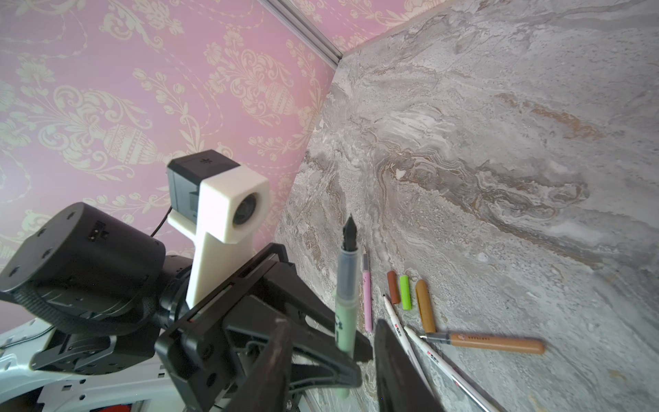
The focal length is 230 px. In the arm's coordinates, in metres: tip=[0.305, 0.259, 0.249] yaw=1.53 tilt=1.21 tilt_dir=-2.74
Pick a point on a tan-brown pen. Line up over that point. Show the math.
Tan-brown pen: pixel (458, 339)
Where the gripper would land: (506, 346)
Offset right in the image ≈ -0.043 m
Offset up in the image ≈ 0.007 m
Image right, in the arm's axes = (cos(yaw), sin(yaw)) = (cos(1.53), sin(1.53)) = (0.041, 0.999)
Image up, in the arm's axes = (-sin(yaw), cos(yaw)) = (-0.999, 0.041)
Move = offset right × image right + offset up × image up = -0.043 × (0.041, 0.999) + 0.007 × (-0.999, 0.041) = (-0.009, -0.043) m
New position = tip + move = (0.305, 0.259) + (-0.009, -0.043) = (0.296, 0.216) m
Distance to move = √((-0.009)² + (-0.043)²) = 0.044 m
Lined up before moving (within 0.02 m)? 0.044 ≥ 0.02, so no
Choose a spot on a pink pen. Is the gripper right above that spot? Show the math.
Pink pen: pixel (367, 284)
Where the gripper would land: (506, 346)
Offset right in the image ≈ -0.167 m
Offset up in the image ≈ 0.083 m
Image right, in the arm's axes = (cos(yaw), sin(yaw)) = (cos(1.53), sin(1.53)) = (0.041, 0.999)
Image up, in the arm's axes = (-sin(yaw), cos(yaw)) = (-0.999, 0.041)
Move = offset right × image right + offset up × image up = -0.167 × (0.041, 0.999) + 0.083 × (-0.999, 0.041) = (-0.090, -0.163) m
New position = tip + move = (0.305, 0.259) + (-0.090, -0.163) = (0.215, 0.096) m
Distance to move = √((-0.090)² + (-0.163)²) = 0.186 m
Lined up (within 0.02 m)? 0.186 ≥ 0.02, so no
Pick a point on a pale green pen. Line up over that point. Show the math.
Pale green pen: pixel (346, 295)
Where the gripper would land: (506, 346)
Offset right in the image ≈ -0.002 m
Offset up in the image ≈ 0.017 m
Image right, in the arm's axes = (cos(yaw), sin(yaw)) = (cos(1.53), sin(1.53)) = (0.041, 0.999)
Image up, in the arm's axes = (-sin(yaw), cos(yaw)) = (-0.999, 0.041)
Move = offset right × image right + offset up × image up = -0.002 × (0.041, 0.999) + 0.017 × (-0.999, 0.041) = (-0.017, -0.001) m
New position = tip + move = (0.305, 0.259) + (-0.017, -0.001) = (0.288, 0.258) m
Distance to move = √((-0.017)² + (-0.001)²) = 0.017 m
Lined up before moving (within 0.02 m)? 0.017 < 0.02, so yes
